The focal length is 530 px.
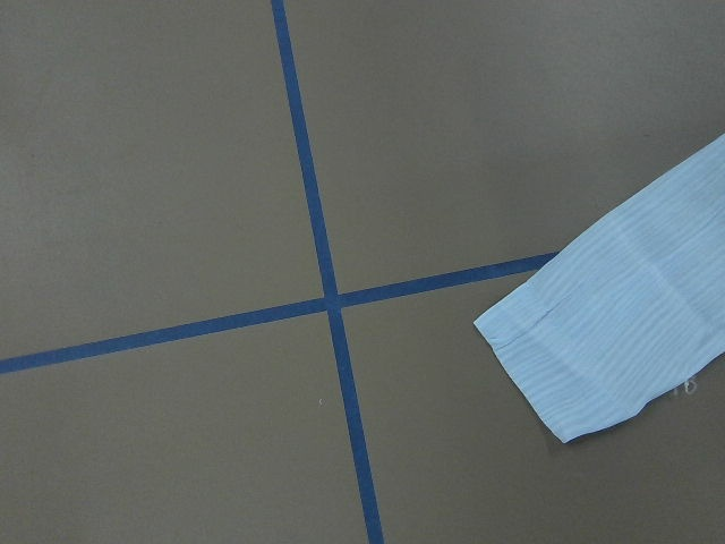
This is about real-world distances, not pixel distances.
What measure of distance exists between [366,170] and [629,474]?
27.9 centimetres

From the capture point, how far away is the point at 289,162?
1.304ft

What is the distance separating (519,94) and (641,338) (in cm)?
20.1

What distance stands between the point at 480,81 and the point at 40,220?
1.146 feet

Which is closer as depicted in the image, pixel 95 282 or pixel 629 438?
pixel 629 438

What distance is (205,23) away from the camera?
0.421m

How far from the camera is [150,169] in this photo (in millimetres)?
398

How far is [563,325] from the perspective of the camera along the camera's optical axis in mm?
371

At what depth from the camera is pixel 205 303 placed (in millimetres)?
378

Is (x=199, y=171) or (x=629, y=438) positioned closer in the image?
(x=629, y=438)

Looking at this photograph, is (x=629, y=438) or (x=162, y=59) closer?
(x=629, y=438)

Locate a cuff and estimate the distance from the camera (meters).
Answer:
[612, 353], 0.366 meters

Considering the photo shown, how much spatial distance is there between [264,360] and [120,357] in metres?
0.102

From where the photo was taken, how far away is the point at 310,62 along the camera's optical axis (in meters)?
0.413

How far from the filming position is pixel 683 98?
1.320 feet

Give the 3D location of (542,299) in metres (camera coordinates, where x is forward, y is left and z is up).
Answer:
(0.375, -0.127, -0.017)

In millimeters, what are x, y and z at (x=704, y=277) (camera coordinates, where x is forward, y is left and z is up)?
(376, -244, -1)

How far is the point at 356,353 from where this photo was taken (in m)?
0.371
